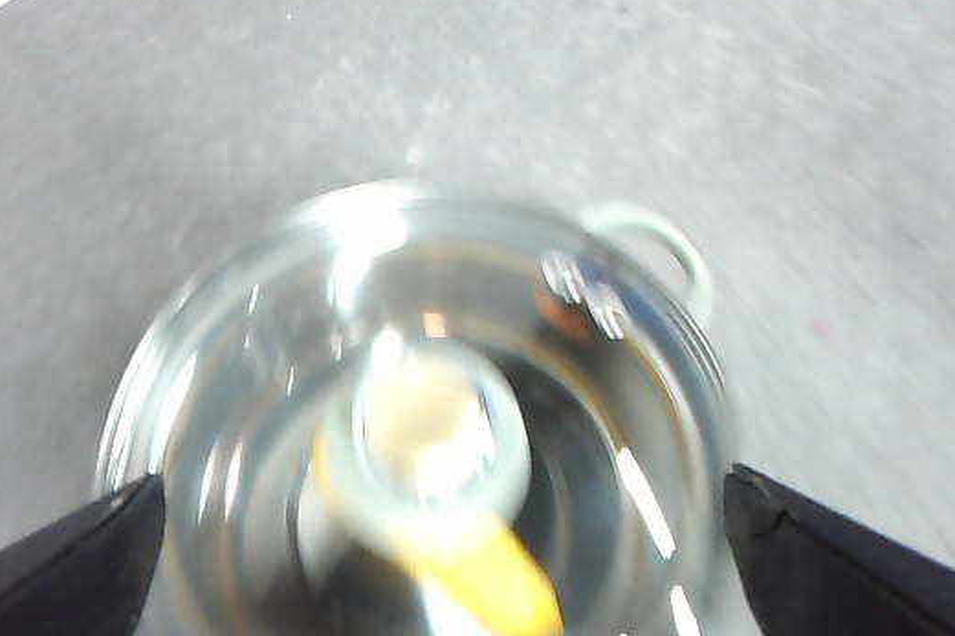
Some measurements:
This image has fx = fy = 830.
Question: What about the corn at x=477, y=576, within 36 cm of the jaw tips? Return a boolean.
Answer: true

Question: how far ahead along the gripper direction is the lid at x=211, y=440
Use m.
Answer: about 0.205 m

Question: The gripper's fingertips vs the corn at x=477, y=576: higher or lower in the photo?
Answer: higher

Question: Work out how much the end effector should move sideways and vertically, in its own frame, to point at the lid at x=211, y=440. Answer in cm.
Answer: left: 10.1 cm, down: 10.0 cm

